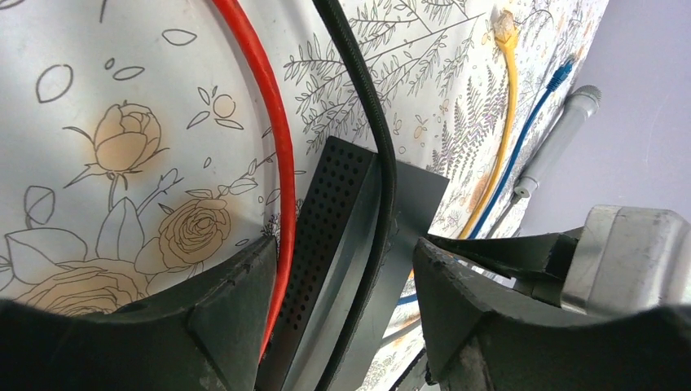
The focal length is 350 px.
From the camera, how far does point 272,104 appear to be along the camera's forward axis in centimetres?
11.9

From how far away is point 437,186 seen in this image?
20.6cm

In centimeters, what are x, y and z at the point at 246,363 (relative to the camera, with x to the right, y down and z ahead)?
(-3.0, 4.9, 10.5)

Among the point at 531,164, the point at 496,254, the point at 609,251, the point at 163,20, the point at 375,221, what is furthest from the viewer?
the point at 531,164

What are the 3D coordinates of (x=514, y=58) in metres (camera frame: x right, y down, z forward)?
(0.139, -0.117, 0.288)

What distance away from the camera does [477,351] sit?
0.241 ft

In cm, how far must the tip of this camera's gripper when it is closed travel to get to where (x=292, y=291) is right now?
3.4

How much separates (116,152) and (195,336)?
5.4cm

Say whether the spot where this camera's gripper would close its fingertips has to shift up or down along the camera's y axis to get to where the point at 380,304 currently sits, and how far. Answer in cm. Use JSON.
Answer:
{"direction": "down", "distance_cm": 4.4}

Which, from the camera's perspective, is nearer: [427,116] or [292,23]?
[292,23]

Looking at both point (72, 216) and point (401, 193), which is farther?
point (401, 193)

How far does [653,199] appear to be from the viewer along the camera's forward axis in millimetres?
609

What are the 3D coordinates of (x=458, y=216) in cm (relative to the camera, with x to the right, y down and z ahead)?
(11.4, 1.7, 36.1)

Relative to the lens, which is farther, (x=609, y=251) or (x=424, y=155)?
(x=424, y=155)

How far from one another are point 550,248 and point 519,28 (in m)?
0.204

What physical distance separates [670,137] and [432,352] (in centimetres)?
68.7

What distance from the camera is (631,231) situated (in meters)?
0.111

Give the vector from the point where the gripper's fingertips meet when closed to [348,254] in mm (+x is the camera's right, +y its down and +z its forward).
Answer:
(3, 6, 6)

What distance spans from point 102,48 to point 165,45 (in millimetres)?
15

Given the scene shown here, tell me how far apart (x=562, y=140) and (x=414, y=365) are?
415 millimetres

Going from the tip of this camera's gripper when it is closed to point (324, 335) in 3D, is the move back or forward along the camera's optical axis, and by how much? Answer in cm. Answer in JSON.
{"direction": "forward", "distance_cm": 2.0}

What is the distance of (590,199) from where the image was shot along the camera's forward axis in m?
0.674

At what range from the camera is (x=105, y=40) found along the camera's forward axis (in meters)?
0.080

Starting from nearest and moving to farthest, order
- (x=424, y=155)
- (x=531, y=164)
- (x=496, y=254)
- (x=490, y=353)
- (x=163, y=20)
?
(x=490, y=353) → (x=163, y=20) → (x=496, y=254) → (x=424, y=155) → (x=531, y=164)

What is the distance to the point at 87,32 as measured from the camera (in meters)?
0.077

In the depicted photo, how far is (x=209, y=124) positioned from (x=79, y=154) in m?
0.035

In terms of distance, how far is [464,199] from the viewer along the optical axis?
0.353 meters
